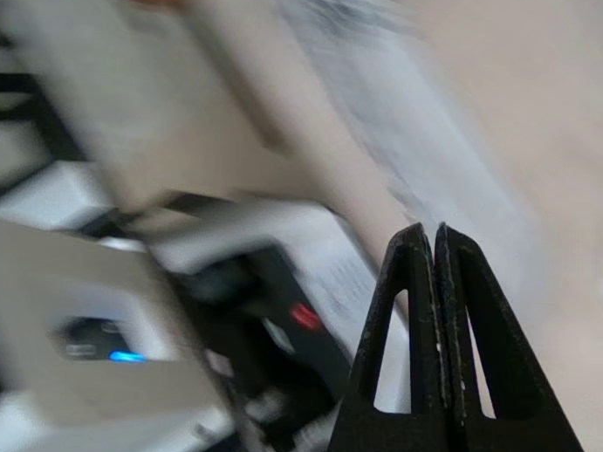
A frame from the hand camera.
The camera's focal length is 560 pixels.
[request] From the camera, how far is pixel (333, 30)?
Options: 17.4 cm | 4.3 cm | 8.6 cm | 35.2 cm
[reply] 35.2 cm
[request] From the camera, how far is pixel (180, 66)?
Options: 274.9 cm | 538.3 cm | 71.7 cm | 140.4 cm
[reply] 140.4 cm
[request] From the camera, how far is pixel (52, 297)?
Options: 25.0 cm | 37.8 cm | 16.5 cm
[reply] 37.8 cm
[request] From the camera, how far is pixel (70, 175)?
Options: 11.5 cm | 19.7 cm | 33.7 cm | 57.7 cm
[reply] 57.7 cm
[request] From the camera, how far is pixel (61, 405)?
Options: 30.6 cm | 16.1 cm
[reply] 30.6 cm
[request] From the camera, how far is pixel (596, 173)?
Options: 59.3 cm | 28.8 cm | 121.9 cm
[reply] 28.8 cm
